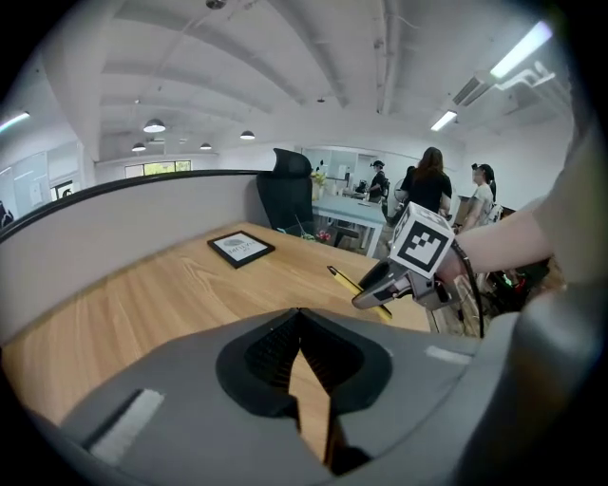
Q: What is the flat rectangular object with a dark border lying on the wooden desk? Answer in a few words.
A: A framed picture or sign
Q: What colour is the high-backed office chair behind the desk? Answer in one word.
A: Black
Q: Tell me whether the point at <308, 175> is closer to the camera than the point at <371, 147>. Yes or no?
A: yes
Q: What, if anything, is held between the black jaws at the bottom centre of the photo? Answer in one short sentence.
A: The jaws are not holding anything.
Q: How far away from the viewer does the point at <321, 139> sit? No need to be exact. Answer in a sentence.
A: Measured from the camera, the point at <321, 139> is 14 ft away.
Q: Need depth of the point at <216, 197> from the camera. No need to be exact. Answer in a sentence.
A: The point at <216, 197> sits 2 ft from the camera.
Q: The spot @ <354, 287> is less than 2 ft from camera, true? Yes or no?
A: yes
